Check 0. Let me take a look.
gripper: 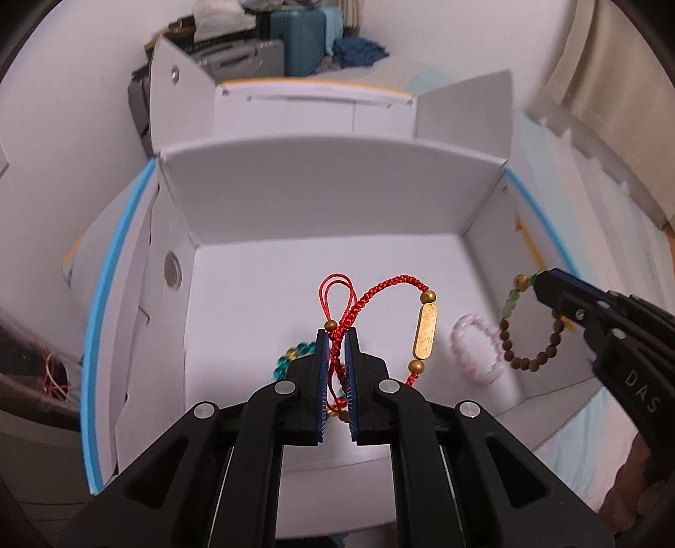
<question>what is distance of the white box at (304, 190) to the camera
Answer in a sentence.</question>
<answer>The z-distance from the camera to the white box at (304, 190) is 22.4 cm.</answer>
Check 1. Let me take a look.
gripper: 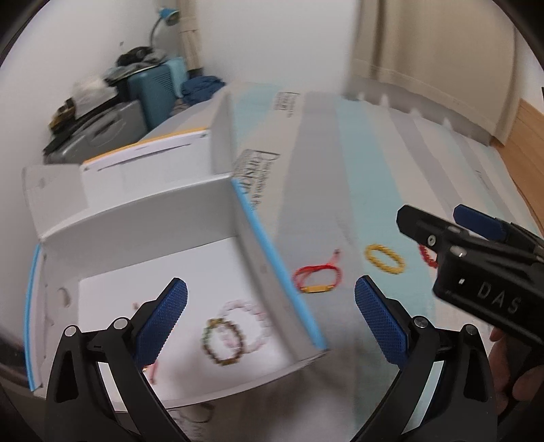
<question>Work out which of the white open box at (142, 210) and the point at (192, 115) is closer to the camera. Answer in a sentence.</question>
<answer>The white open box at (142, 210) and the point at (192, 115) differ in depth, and the closer of them is the white open box at (142, 210).</answer>
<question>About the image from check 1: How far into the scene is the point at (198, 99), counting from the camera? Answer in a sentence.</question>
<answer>The estimated depth of the point at (198, 99) from the camera is 89.7 cm.</answer>
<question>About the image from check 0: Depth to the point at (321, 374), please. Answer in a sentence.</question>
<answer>The distance from the camera to the point at (321, 374) is 8.8 cm.</answer>
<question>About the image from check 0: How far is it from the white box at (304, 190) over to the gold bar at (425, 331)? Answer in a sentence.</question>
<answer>From the white box at (304, 190) to the gold bar at (425, 331) it is 16.3 cm.</answer>
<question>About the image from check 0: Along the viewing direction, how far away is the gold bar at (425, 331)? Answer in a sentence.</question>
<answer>The photo places the gold bar at (425, 331) at a depth of 12.3 cm.</answer>
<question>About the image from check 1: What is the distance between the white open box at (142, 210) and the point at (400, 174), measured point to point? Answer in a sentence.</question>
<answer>The white open box at (142, 210) and the point at (400, 174) are 64.4 cm apart.</answer>
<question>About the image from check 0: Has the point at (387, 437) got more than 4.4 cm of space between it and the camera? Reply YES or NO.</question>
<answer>YES.</answer>
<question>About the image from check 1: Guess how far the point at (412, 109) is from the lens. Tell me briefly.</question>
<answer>The point at (412, 109) is at a depth of 91.4 cm.</answer>
